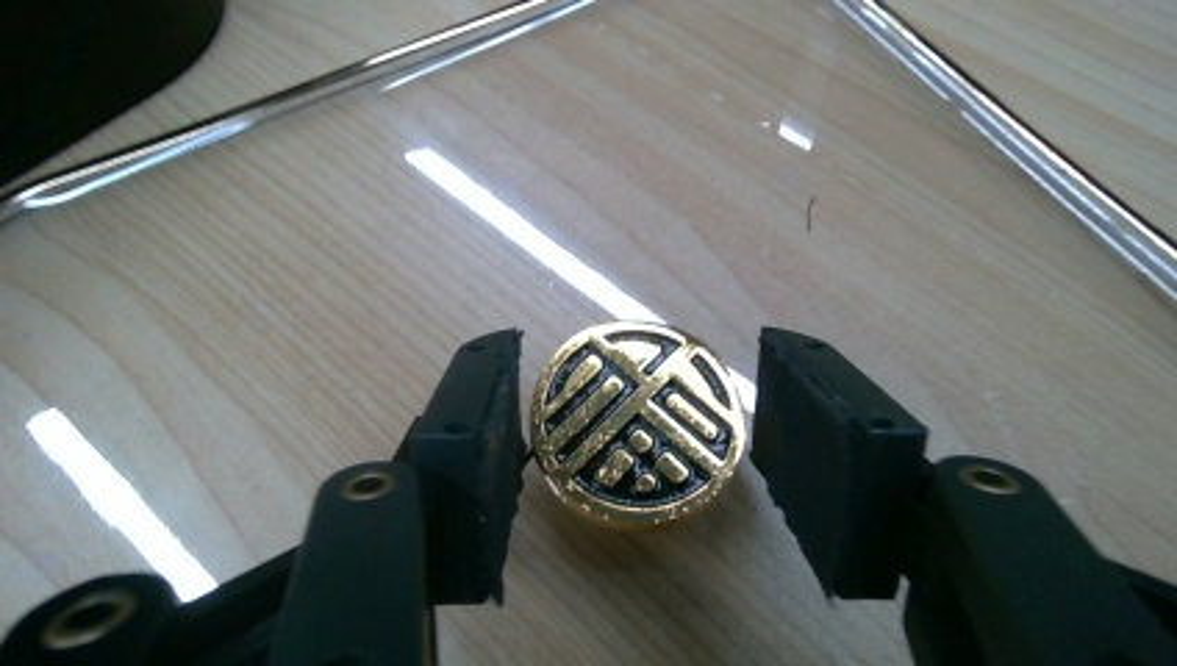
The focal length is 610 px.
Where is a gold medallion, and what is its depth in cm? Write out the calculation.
Pixel: (639, 434)
Edges: (531, 424), (742, 424)
Apparent size = 742 - 531 = 211 px
Actual size ≈ 3.1 cm
Depth = focal length × actual size / apparent size = 610 × 3.1 / 211 = 9.0 cm
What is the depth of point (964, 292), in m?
0.136
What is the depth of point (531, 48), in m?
0.168
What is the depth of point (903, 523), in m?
0.069
